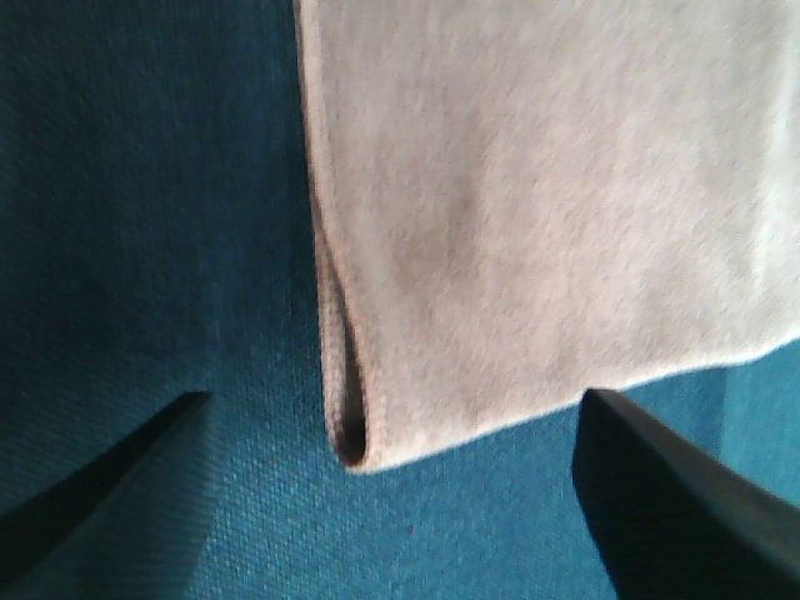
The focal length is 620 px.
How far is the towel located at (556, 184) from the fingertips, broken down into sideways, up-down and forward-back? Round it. right 5 centimeters / up 3 centimeters / forward 8 centimeters
